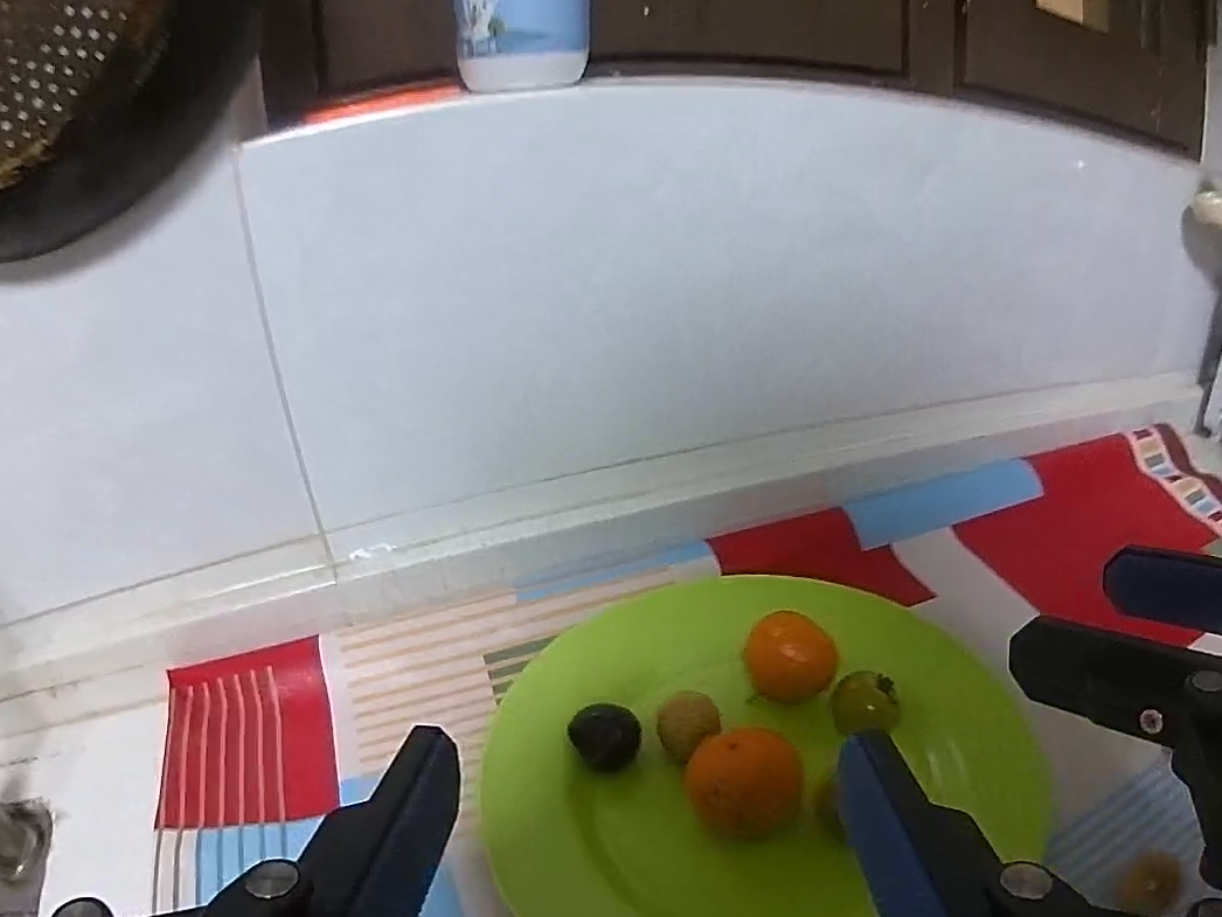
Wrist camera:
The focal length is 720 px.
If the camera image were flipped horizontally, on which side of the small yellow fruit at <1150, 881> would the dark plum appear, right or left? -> right
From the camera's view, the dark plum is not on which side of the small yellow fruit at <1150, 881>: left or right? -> right
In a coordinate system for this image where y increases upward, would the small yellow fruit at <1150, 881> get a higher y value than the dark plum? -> no
